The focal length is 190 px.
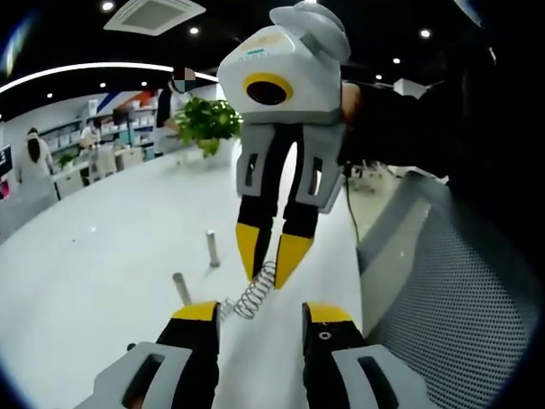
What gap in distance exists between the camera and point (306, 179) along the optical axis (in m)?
0.13

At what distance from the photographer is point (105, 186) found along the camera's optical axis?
0.63 meters

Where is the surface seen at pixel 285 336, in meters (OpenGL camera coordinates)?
(0.014, -0.136, -0.163)

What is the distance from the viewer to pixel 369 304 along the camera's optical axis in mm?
230

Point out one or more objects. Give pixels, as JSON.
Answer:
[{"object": "spring", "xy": [253, 295]}]

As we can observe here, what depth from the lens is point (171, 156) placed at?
118.5 centimetres

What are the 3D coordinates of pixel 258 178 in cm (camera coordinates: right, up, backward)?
(-1.0, 1.9, -14.3)

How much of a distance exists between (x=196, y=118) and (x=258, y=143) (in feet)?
2.27

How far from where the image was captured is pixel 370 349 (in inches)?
1.97

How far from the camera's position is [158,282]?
0.707 ft

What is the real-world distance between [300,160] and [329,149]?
0.02 metres

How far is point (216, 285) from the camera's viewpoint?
0.23m

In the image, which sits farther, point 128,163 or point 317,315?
point 128,163

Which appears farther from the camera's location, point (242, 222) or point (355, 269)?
point (355, 269)

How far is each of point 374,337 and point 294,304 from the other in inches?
4.80

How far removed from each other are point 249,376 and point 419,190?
12.37 inches

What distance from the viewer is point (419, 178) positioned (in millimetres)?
224

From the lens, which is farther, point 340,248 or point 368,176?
point 368,176
